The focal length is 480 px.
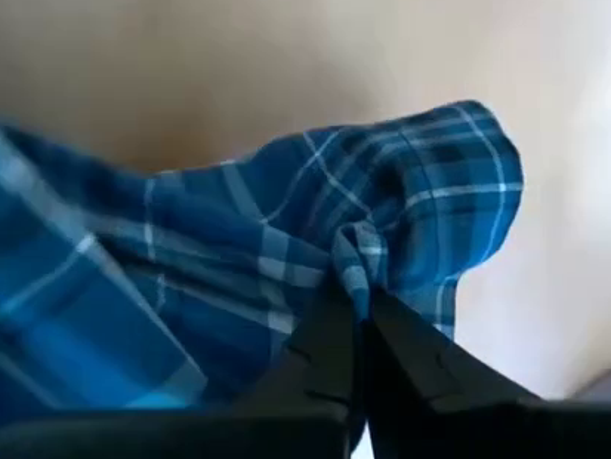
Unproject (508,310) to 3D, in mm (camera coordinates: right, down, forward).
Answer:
(104, 42, 248)

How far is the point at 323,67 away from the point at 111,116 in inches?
2.84

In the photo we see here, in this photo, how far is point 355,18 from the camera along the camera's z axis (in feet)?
0.535

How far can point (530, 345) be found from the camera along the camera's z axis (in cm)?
26.5

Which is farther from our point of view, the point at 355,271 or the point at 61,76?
the point at 61,76

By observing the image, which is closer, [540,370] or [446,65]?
[446,65]

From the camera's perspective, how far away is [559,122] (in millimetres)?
206

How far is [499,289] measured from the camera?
23.9cm

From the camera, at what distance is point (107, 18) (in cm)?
14.2

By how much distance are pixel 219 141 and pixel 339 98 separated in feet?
0.149

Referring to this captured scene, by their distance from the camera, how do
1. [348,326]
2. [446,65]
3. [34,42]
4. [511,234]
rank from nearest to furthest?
1. [348,326]
2. [34,42]
3. [446,65]
4. [511,234]

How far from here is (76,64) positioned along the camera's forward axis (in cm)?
14.5

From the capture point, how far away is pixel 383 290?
0.097m

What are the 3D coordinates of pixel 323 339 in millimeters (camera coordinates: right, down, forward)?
(3, 17, 76)

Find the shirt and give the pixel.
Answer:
(370, 248)

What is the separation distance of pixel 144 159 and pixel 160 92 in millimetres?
23

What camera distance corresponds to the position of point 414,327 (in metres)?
0.081
